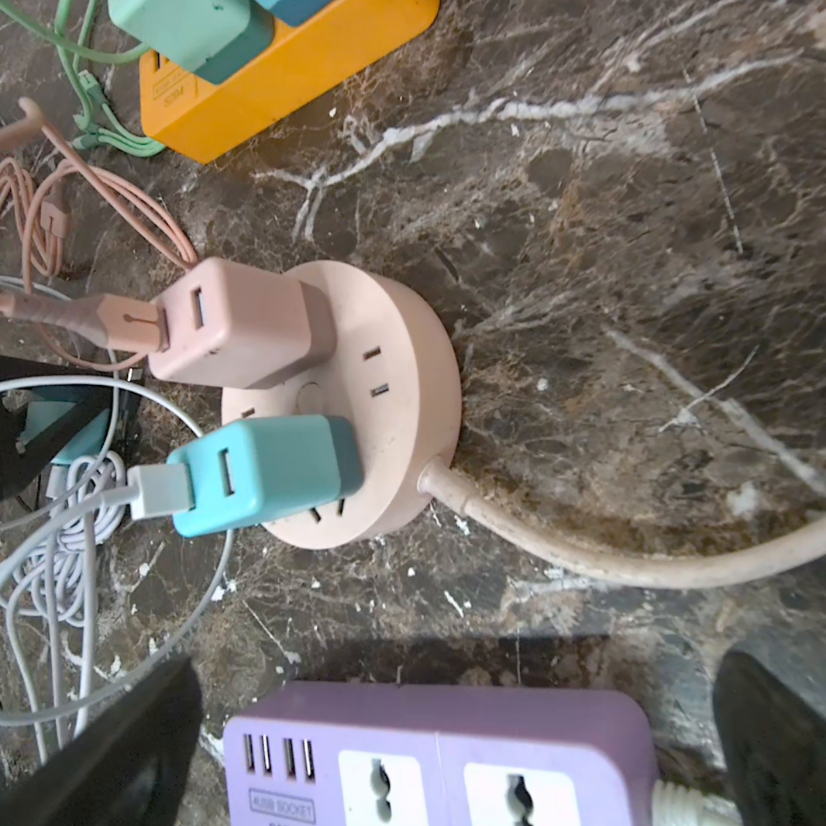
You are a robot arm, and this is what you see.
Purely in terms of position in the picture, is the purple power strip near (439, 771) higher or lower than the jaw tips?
lower
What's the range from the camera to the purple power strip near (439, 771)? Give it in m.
0.158 m
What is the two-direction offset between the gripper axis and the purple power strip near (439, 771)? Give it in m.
0.004 m to the left, 0.082 m down
